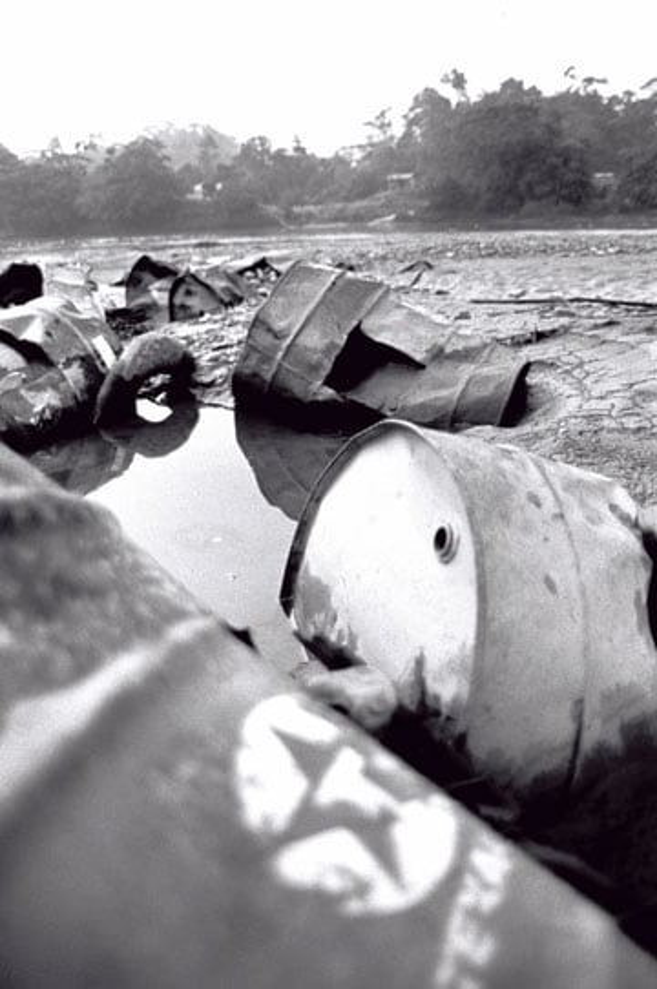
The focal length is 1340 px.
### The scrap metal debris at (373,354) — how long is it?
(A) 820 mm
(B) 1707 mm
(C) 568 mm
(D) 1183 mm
A

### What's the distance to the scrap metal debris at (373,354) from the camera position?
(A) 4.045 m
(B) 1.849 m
A

